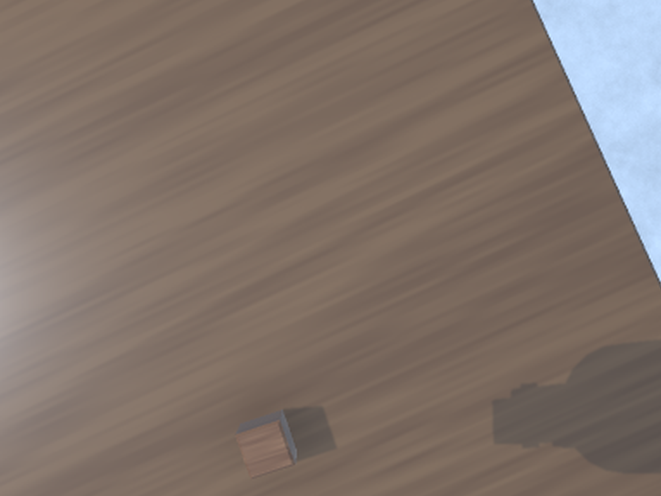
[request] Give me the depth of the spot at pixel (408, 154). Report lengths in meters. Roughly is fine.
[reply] 0.27 m
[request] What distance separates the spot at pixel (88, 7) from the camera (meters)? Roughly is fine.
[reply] 0.27 m
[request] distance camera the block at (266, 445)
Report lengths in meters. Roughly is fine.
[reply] 0.25 m
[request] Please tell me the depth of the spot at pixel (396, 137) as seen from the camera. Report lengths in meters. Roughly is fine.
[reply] 0.27 m
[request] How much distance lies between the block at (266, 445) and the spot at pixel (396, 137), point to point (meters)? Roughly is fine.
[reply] 0.13 m
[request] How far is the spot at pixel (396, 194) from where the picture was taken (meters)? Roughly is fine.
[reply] 0.27 m
